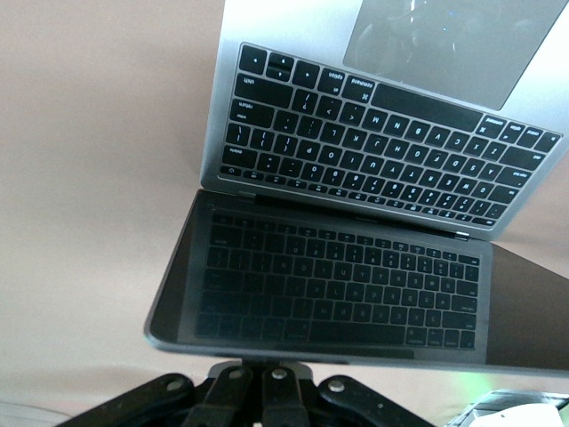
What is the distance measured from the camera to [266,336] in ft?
0.490

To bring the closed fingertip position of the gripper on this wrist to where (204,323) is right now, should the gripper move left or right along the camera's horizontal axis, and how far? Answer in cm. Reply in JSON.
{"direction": "left", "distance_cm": 2.4}

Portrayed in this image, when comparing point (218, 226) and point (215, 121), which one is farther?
point (215, 121)

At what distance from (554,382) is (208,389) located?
0.695 meters

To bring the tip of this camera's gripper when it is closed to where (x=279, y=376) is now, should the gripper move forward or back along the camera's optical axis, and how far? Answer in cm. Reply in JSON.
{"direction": "back", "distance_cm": 4.9}

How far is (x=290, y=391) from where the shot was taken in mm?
106

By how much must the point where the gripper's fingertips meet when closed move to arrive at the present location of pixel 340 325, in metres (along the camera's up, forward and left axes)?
(0.010, 0.004, -0.037)

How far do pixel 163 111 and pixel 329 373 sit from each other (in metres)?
0.401

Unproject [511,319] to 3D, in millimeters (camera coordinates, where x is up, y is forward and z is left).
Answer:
(-68, 226, -148)

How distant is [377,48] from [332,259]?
0.484ft

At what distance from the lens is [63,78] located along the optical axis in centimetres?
23.5

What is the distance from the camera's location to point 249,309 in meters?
0.158

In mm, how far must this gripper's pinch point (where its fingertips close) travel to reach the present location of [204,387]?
50

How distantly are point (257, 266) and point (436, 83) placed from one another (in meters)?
0.190

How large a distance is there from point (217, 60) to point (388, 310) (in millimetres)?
194

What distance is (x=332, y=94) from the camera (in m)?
0.251

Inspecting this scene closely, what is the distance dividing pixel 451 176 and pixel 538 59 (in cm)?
10.3

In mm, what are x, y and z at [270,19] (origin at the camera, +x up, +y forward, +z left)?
(127, 220, 11)

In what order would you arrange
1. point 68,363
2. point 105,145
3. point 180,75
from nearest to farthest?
point 180,75, point 105,145, point 68,363

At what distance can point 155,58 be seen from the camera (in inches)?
9.16

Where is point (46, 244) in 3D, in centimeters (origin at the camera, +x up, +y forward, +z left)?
(-2.5, 31.5, 22.2)

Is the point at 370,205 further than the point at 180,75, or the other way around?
the point at 370,205

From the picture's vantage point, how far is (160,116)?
0.841 feet

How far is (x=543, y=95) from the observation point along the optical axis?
26.6cm

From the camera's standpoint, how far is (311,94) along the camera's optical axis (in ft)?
0.822

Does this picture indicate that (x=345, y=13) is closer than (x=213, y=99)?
Yes

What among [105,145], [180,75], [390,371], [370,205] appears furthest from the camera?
[390,371]
